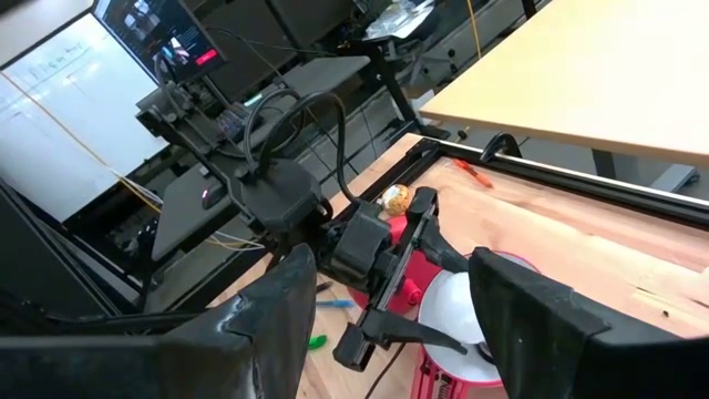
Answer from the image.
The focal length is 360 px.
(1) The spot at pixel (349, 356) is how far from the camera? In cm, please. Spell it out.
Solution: Twenty-nine centimetres.
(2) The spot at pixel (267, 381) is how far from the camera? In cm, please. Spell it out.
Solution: Seven centimetres.
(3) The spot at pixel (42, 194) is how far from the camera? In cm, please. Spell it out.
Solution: Two hundred forty-eight centimetres.
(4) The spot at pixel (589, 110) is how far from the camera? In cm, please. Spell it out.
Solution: Sixty-seven centimetres.
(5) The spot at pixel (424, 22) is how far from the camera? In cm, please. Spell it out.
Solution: Two hundred five centimetres.
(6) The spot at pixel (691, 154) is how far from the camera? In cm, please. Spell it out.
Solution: Fifty centimetres.
